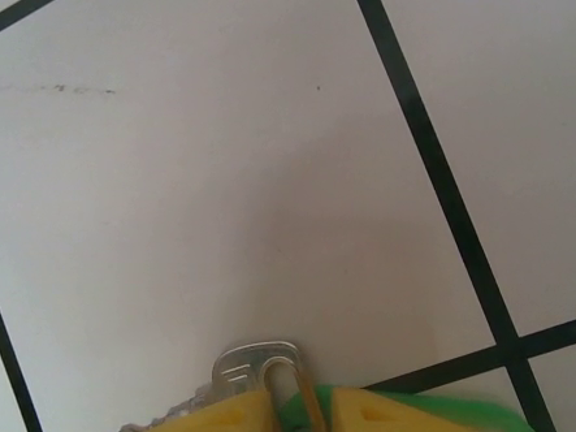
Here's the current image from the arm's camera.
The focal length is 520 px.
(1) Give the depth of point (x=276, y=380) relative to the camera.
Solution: 9.8 cm
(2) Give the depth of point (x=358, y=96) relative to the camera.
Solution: 9.4 cm
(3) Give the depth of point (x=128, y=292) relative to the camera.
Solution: 10.6 cm
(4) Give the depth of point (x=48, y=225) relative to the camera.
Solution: 11.0 cm
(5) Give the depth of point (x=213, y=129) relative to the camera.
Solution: 10.1 cm
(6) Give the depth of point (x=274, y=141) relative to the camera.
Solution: 9.8 cm
